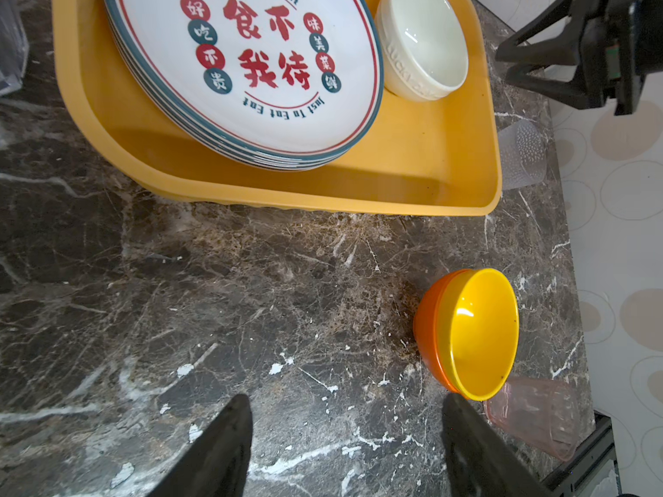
[request] quick q: the point at (413, 258) farther from cam than the point at (289, 8)? Write 1 for yes and 0 for no.
[reply] 1
[request] Compute the depth of the point at (450, 140) in camera coordinates. In centimetres, please. Round it. Answer in a sentence.
[reply] Its depth is about 35 centimetres.
[request] Estimate, in the real 3D scene, the distance from the point at (413, 258) to the point at (450, 140). In centimetres, please. Round it. Tell me briefly.
[reply] Straight line: 15 centimetres.
[request] Which is the more faraway one, the point at (192, 275) or the point at (653, 366)? Answer in a sentence.
[reply] The more distant is the point at (653, 366).
[request] Farther one, the point at (520, 15) or the point at (306, 164)? Answer in a sentence.
[reply] The point at (520, 15) is deeper.
[request] Distance from the point at (289, 8) to the point at (520, 15) in centimetres? Round it. Tell me briefly.
[reply] Best guess: 56 centimetres.
